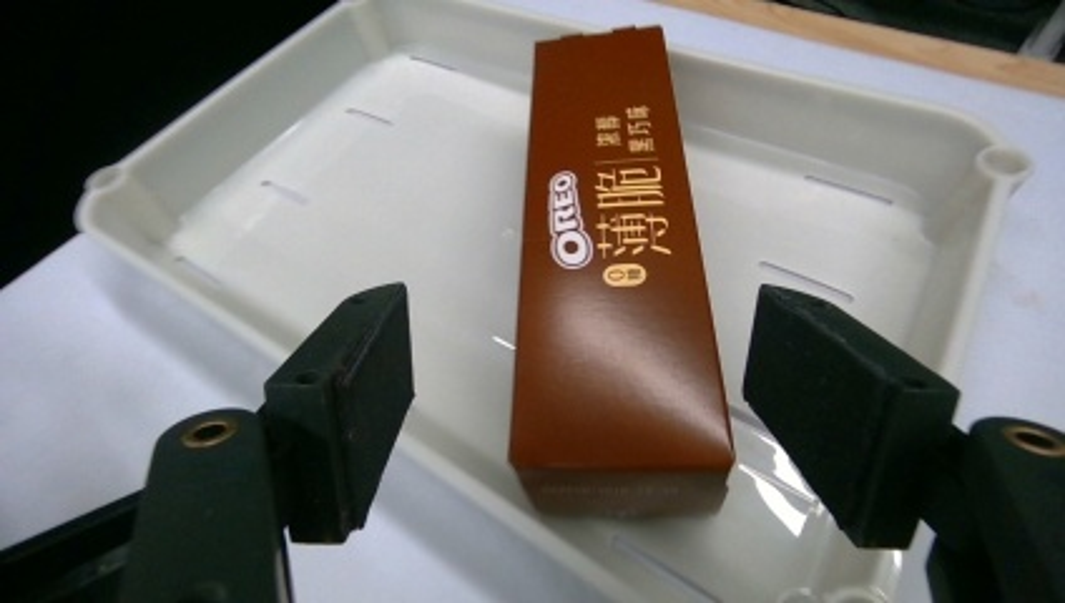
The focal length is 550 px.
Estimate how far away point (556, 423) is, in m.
0.135
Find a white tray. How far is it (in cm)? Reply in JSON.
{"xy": [330, 184], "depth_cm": 27.1}
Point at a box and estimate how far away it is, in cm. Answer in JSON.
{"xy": [619, 420], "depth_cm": 13.3}
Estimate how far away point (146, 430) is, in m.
0.207
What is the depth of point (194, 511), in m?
0.053
